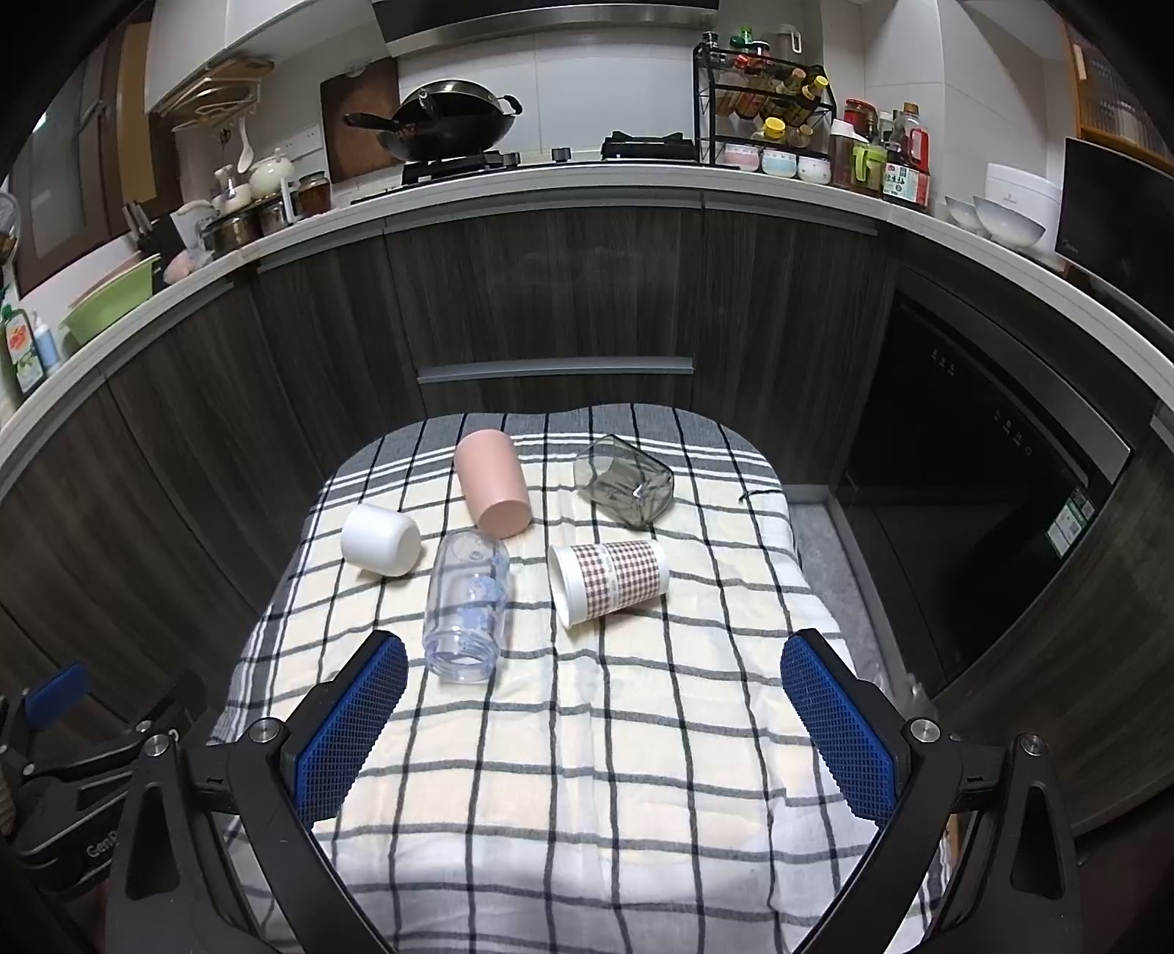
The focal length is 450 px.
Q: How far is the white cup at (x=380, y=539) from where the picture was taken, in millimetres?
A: around 392 millimetres
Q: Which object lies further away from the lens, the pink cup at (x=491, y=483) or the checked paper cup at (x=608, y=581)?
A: the pink cup
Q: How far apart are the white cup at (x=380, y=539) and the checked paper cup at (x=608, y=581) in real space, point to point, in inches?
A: around 8.5 inches
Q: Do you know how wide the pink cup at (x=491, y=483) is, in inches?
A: around 2.7 inches
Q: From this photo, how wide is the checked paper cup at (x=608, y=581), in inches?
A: around 2.3 inches
